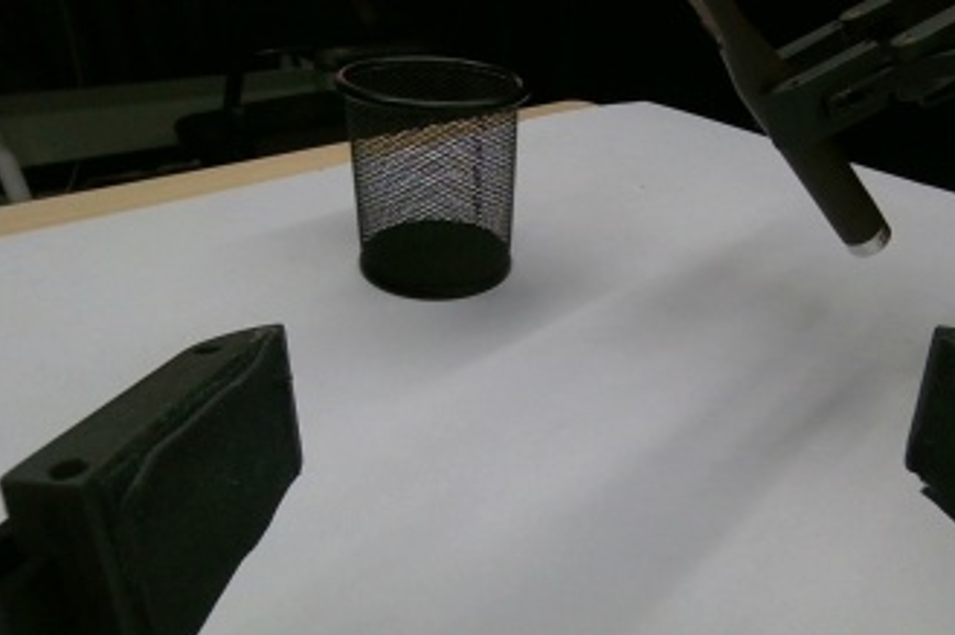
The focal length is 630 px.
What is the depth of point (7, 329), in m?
0.272
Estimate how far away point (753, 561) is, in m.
0.210
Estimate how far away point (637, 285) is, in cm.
35.6
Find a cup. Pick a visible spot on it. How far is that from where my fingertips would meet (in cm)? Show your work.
Where the fingertips would meet: at (619, 359), depth ≈ 11.2 cm
Cup: at (433, 105), depth ≈ 26.5 cm
Ahead = object depth − fingertip depth = 26.5 − 11.2 = 15.3 cm
Right of the fingertips ≈ -6.4 cm
Down from the fingertips ≈ -10.4 cm
Distance = √(ahead² + right² + down²) = √(15.3² + (-6.4)² + (-10.4)²) = 19.6 cm
